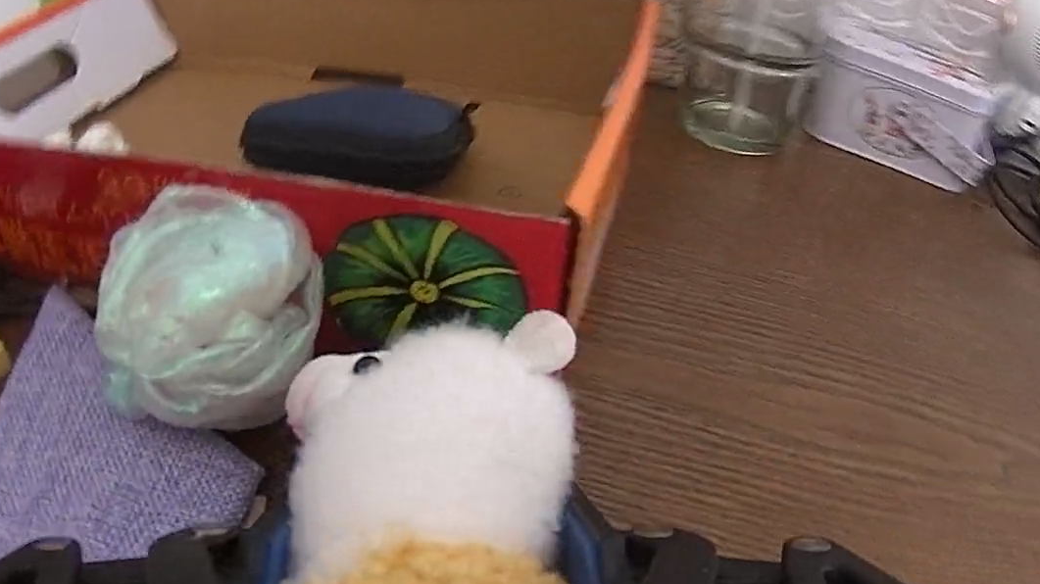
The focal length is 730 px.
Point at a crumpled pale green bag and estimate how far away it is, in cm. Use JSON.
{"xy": [211, 310], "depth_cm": 16.4}
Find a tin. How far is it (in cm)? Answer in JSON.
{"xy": [902, 109], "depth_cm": 32.6}
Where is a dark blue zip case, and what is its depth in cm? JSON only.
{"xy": [358, 133], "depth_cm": 21.9}
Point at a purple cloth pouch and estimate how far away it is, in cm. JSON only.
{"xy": [88, 471], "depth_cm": 17.5}
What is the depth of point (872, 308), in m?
0.255
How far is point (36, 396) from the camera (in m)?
0.199
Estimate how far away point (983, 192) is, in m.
0.333
